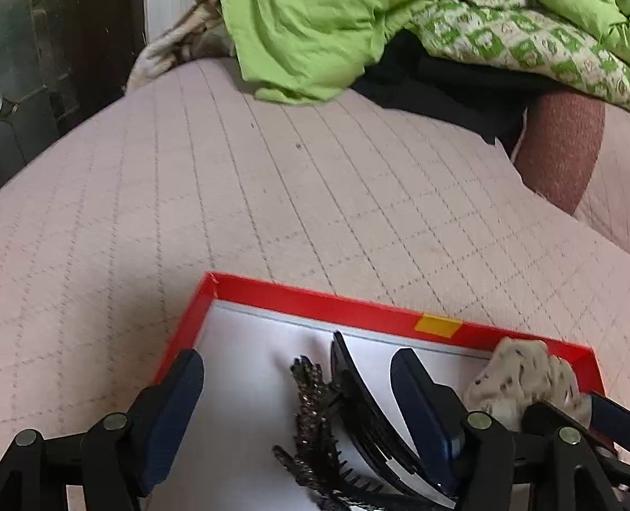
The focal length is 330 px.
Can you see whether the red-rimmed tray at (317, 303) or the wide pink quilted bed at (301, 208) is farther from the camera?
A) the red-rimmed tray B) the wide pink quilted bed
B
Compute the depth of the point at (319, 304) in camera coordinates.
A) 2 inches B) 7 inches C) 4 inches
B
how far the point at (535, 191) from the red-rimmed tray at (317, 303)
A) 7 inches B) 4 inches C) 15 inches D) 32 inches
C
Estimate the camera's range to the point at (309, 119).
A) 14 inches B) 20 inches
A
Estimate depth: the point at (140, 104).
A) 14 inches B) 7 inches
A
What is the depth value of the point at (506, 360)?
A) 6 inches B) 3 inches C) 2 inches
A
